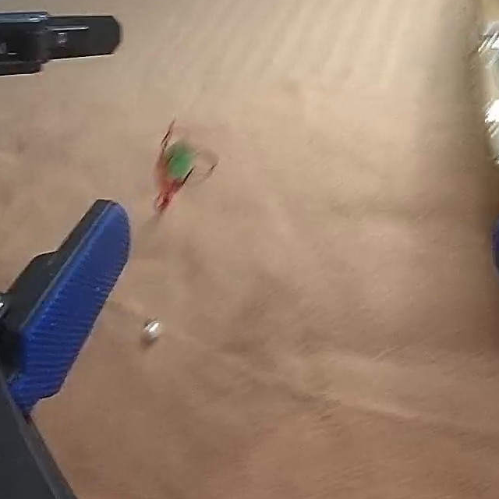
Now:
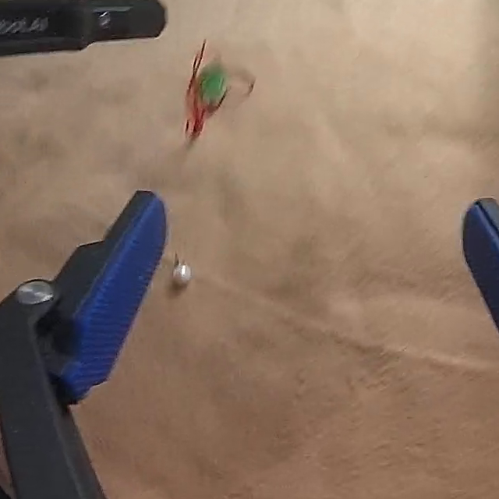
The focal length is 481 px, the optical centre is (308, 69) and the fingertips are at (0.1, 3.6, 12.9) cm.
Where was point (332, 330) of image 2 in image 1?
[281, 382]
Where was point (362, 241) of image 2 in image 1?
[308, 306]
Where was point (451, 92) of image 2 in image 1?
[392, 175]
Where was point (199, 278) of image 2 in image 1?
[166, 335]
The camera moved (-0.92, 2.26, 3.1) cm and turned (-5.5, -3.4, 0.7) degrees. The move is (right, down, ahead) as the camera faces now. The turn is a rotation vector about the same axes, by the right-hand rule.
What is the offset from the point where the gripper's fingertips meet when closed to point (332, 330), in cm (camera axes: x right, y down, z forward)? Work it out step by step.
Same point in image 1: (281, 382)
Lens distortion: too large to triangulate
Depth ≈ 17.6 cm
Right of the camera ≈ 1.0 cm
Down from the camera ≈ 10.7 cm
From the fingertips = (right, down, depth) − fingertips = (1.0, 10.7, 17.6) − (0.1, 3.6, 12.9) = (0.9, 7.1, 4.7) cm
Would closing now pinch that exact spot? no
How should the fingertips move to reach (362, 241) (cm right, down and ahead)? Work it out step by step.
Same point in image 1: (308, 306)
Lens distortion: too large to triangulate
Depth ≈ 20.0 cm
Right of the camera ≈ 2.4 cm
Down from the camera ≈ 7.5 cm
From the fingertips = (right, down, depth) − fingertips = (2.4, 7.5, 20.0) − (0.1, 3.6, 12.9) = (2.3, 3.9, 7.1) cm
Would closing now pinch that exact spot? no
